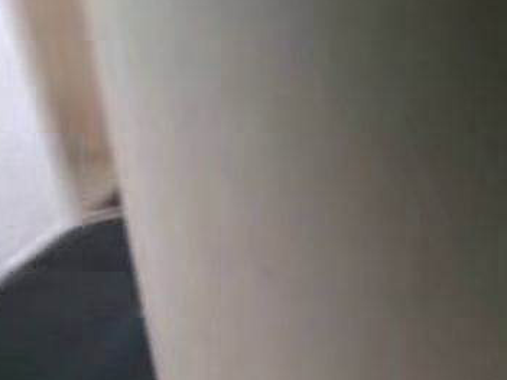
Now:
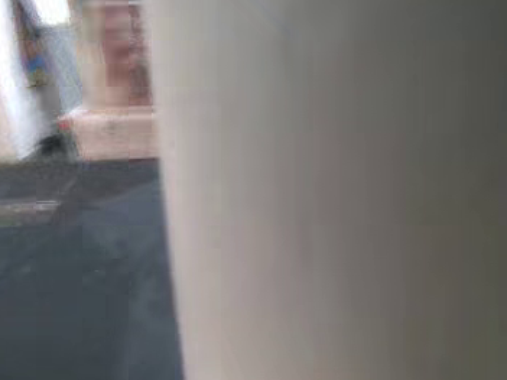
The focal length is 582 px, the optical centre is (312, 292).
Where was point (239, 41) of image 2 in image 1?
out of view
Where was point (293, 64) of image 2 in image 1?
out of view
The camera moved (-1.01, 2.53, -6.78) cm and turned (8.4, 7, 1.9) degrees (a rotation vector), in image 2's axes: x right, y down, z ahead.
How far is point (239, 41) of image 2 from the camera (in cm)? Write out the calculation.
Match in image 1: out of view, so can't triangulate
Estimated depth ≈ 4.6 cm
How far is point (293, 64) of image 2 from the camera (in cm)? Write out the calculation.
Match in image 1: out of view, so can't triangulate
Estimated depth ≈ 4.4 cm
